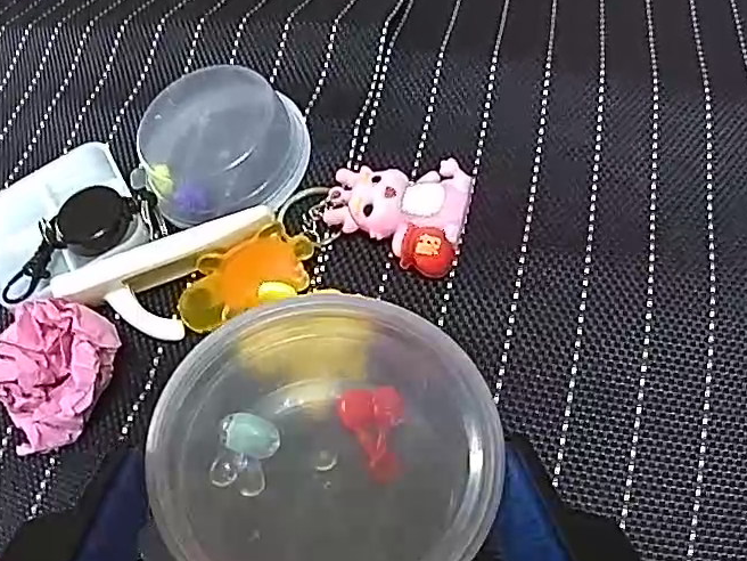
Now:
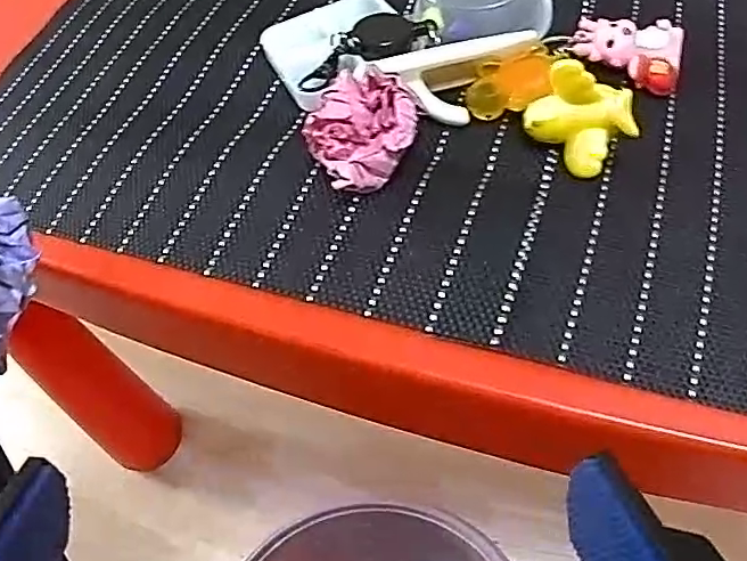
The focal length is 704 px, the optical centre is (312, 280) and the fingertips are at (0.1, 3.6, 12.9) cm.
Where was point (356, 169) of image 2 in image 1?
[39, 430]
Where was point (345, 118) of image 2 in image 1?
[13, 378]
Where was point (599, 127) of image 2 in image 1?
[335, 343]
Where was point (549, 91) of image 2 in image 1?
[278, 292]
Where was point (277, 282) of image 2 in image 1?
out of view
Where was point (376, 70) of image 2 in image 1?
[56, 295]
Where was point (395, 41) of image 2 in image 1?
[108, 228]
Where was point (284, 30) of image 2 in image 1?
[5, 203]
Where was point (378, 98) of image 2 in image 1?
[54, 342]
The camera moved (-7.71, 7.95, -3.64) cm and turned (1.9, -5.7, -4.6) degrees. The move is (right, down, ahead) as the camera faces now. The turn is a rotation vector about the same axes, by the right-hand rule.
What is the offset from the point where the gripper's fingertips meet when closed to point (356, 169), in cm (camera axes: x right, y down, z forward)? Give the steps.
In image 1: (39, 430)
Lens distortion: large, but it mostly cancels out here
With the camera's turn undone = (39, 430) rotated by (-1.9, 5.7, 4.6) degrees = (104, 430)
Shift in y = 430 − 169 = 261 px
Pixels from centre = 430 − 280 = 150 px
Depth = (focal length × move down − pixels from centre × move ahead) / shift = (704 × 7.95 − 150 × (-3.64)) / 261 = (5596.8 − (-546)) / 261 = 6142.8 / 261 = 23.5 cm
Right of the camera = (x − centre x) × depth / focal length = (356 − 312) × 23.5 / 704 = 1.5 cm
Down from the camera = (y − centre y) × depth / focal length = (169 − 280) × 23.5 / 704 = -3.7 cm
From the fingertips = (right, down, depth) − fingertips = (1.5, -3.7, 23.5) − (0.1, 3.6, 12.9) = (1.4, -7.3, 10.6) cm
Between the fingers? no
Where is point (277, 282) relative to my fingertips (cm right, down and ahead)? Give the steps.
In image 1: out of view, so can't triangulate
Depth by eye ≈ 23.1 cm
Right of the camera = (x − centre x) × depth / focal length = (277 − 312) × 23.1 / 704 = -1.1 cm
Down from the camera = (y − centre y) × depth / focal length = (282 − 280) × 23.1 / 704 = 0.1 cm
From the fingertips = (right, down, depth) − fingertips = (-1.1, 0.1, 23.1) − (0.1, 3.6, 12.9) = (-1.2, -3.5, 10.2) cm
Between the fingers? no
